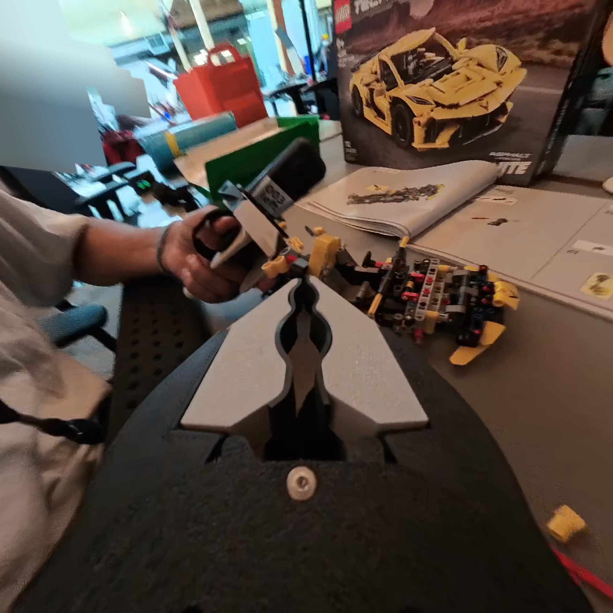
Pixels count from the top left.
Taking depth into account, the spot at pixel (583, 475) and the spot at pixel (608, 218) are 28.6 cm apart.
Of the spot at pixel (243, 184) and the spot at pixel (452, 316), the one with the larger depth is the spot at pixel (243, 184).
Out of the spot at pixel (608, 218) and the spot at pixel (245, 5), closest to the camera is the spot at pixel (608, 218).
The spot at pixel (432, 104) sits 39.7 cm from the camera.
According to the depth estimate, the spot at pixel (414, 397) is 7.1 cm from the camera.
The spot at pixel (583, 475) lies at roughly 14.1 cm from the camera.
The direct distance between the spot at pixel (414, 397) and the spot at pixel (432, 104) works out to 49.8 cm.
